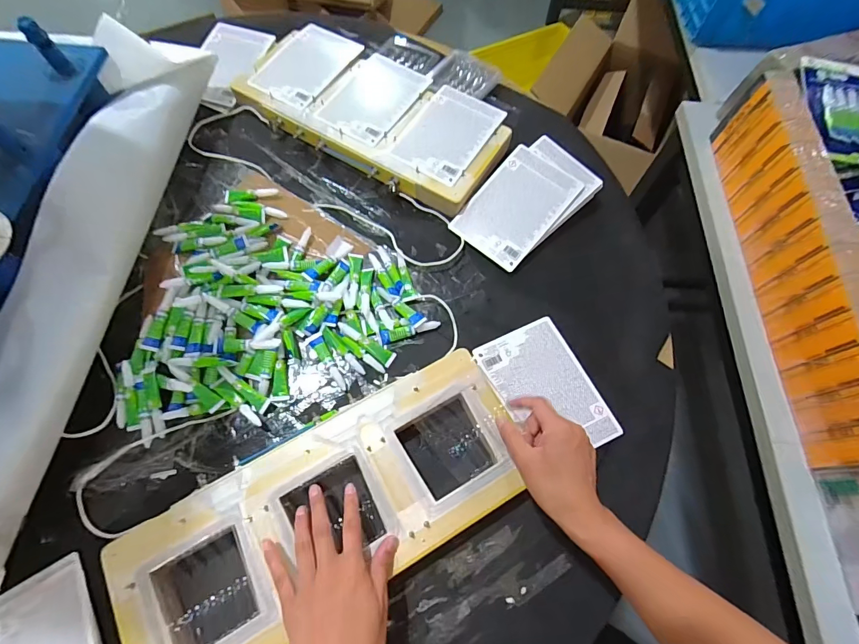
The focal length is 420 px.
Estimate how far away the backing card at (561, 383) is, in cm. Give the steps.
Endpoints: (517, 328), (595, 448)
Physical span ≈ 17.7 cm
Span in the image = √((595 − 517)² + (448 − 328)²) = 143 px
Depth = focal length × physical span ÷ span in the image = 420 × 17.7 ÷ 143 = 52.0 cm
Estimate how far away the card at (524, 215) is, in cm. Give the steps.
Endpoints: (550, 165), (480, 252)
Physical span ≈ 15.9 cm
Span in the image = √((550 − 480)² + (252 − 165)²) = 112 px
Depth = focal length × physical span ÷ span in the image = 420 × 15.9 ÷ 112 = 59.6 cm
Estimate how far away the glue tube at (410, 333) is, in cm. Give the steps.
Endpoints: (379, 338), (440, 325)
Physical span ≈ 8.0 cm
Span in the image = √((440 − 379)² + (338 − 325)²) = 62 px
Depth = focal length × physical span ÷ span in the image = 420 × 8.0 ÷ 62 = 54.2 cm
